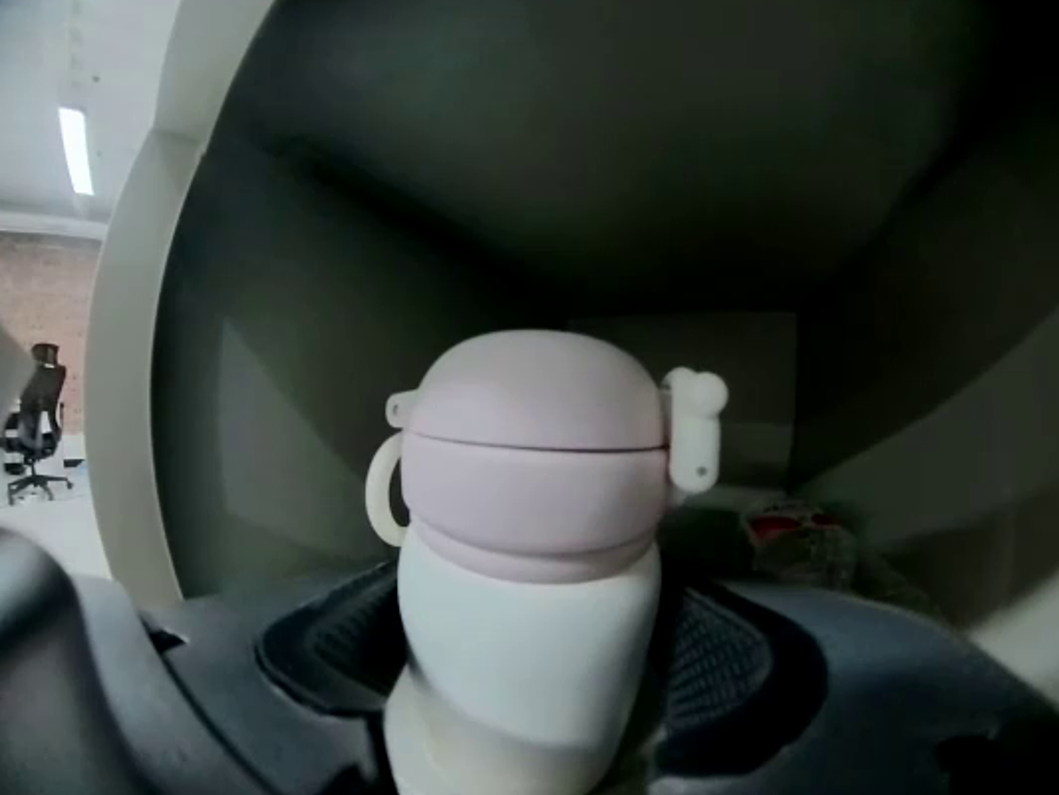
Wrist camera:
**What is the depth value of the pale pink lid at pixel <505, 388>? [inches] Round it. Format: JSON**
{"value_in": 2}

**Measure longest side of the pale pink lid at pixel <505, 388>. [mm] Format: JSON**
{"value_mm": 54}

